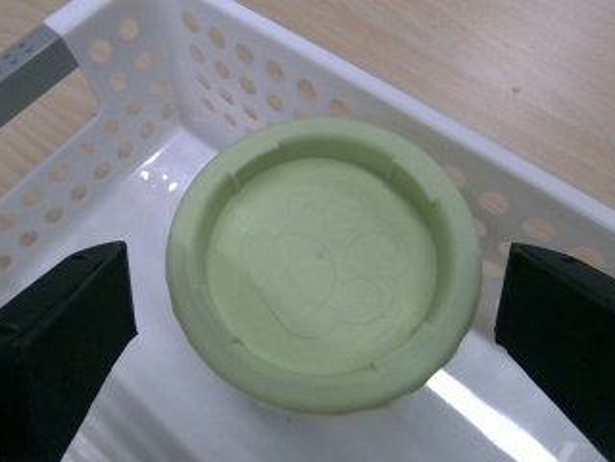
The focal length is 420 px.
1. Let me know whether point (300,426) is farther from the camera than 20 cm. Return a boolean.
false
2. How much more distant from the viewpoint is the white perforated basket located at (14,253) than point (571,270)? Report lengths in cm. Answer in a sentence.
The white perforated basket located at (14,253) is farther by 8.3 cm.
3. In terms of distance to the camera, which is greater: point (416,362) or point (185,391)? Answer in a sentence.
The farther one is point (185,391).
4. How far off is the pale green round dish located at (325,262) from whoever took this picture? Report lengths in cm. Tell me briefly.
11.3 cm, roughly.
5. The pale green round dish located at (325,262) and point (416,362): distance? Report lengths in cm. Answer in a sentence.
I'd say 3.4 cm.
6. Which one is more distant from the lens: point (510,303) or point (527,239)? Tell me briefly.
Probably point (527,239).
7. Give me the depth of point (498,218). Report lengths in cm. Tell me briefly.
Maybe 13.1 cm.
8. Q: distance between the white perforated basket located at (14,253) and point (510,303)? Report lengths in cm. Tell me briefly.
Estimated: 18.1 cm.
